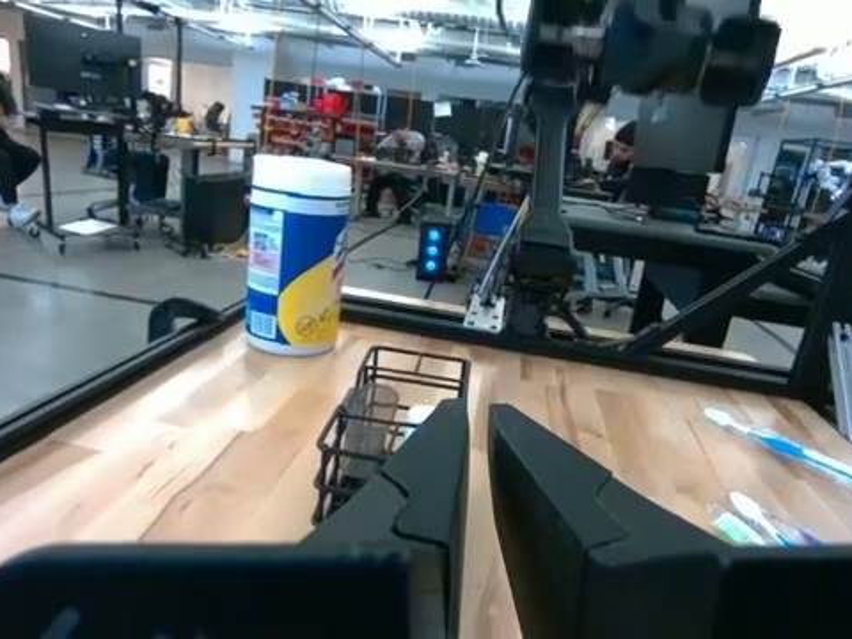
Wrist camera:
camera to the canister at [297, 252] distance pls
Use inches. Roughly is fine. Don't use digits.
Twenty inches.
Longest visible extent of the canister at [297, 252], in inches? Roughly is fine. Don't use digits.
Seven inches.
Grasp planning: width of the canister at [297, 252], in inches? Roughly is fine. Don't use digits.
Three inches.
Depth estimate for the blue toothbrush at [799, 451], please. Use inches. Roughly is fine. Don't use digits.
Eighteen inches.
